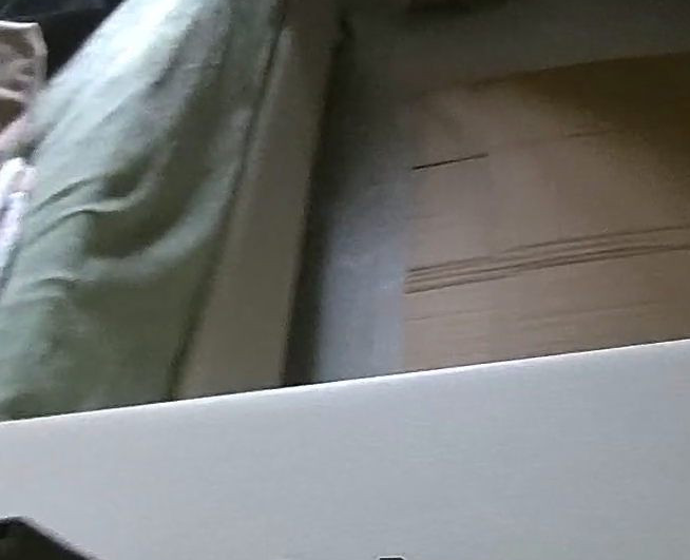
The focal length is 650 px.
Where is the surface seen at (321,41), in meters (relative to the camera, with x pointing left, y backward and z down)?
(0.042, -1.173, -0.454)

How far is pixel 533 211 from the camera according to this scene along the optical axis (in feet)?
2.96

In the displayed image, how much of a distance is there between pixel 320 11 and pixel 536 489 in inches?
47.09

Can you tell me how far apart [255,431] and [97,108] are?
0.46 meters

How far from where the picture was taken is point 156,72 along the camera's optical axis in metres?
0.61

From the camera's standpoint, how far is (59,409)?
0.38 meters

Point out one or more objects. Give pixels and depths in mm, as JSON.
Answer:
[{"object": "white counter", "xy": [585, 494], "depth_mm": 180}]

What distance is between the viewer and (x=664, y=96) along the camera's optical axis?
975 millimetres

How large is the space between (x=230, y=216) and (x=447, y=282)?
0.33 m

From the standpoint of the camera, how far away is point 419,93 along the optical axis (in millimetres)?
1210

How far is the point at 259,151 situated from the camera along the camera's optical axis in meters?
0.78

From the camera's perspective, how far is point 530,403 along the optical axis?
0.684 feet

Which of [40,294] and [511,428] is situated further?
[40,294]

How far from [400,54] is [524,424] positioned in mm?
1256

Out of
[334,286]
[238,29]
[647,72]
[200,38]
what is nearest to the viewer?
[200,38]

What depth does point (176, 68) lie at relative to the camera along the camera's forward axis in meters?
0.64

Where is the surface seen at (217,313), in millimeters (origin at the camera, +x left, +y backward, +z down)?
(120, -612, 31)

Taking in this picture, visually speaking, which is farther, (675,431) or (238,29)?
(238,29)
